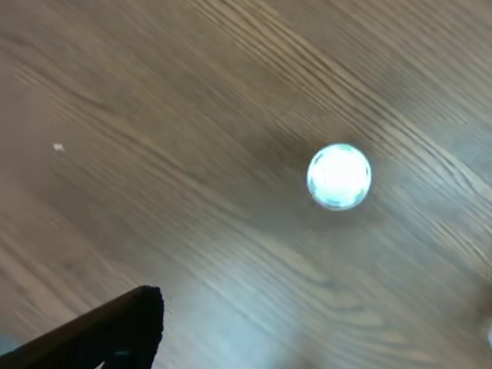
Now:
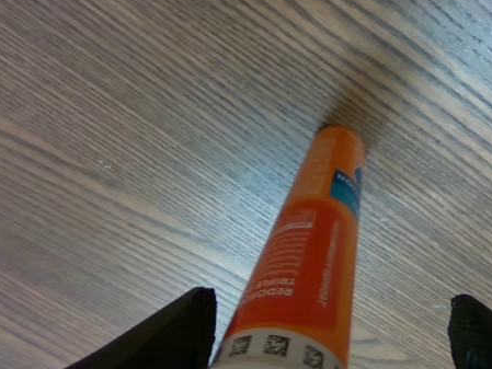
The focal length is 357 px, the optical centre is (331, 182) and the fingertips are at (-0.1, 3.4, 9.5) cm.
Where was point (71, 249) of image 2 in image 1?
[155, 230]
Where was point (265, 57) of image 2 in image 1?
[310, 110]
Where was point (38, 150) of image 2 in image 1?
[161, 158]
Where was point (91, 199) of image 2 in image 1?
[184, 192]
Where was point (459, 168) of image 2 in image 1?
[410, 175]
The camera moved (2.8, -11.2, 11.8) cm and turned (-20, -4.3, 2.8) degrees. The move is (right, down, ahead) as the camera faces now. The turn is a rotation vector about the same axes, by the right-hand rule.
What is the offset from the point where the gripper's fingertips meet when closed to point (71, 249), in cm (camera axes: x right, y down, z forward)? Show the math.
Match in image 1: (155, 230)
Lens distortion: small
Without the rotation = (155, 230) rotated by (20, 4.3, -2.8) degrees = (185, 112)
Disparity in y = 112 − 249 = -137 px
Pixels from centre = 112 − 182 = -70 px
Depth = (focal length × move down − pixels from centre × move ahead) / disparity = (357 × (-11.2) − (-70) × 11.8) / (-137) = (-3998.4 − (-826)) / (-137) = -3172.4 / (-137) = 23.2 cm
Right of the camera ≈ -17.1 cm
Down from the camera ≈ 4.4 cm
Offset = (right, down, depth) − fingertips = (-17.1, 4.4, 23.2) − (-0.1, 3.4, 9.5) = (-17.0, 1.0, 13.7) cm
Between the fingers? no
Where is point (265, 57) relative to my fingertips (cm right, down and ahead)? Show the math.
Match in image 1: (310, 110)
Lens distortion: small
Without the rotation = (310, 110) rotated by (20, 4.3, -2.8) degrees = (329, -35)
Disparity in y = -35 − 57 = -92 px
Pixels from centre = -35 − 182 = -217 px
Depth = (focal length × move down − pixels from centre × move ahead) / disparity = (357 × (-11.2) − (-217) × 11.8) / (-92) = (-3998.4 − (-2560.6)) / (-92) = -1437.8 / (-92) = 15.6 cm
Right of the camera = (x − centre x) × depth / focal length = (265 − 331) × 15.6 / 357 = -2.9 cm
Down from the camera = (y − centre y) × depth / focal length = (57 − 182) × 15.6 / 357 = -5.5 cm
Offset = (right, down, depth) − fingertips = (-2.9, -5.5, 15.6) − (-0.1, 3.4, 9.5) = (-2.8, -8.9, 6.1) cm
Between the fingers? no
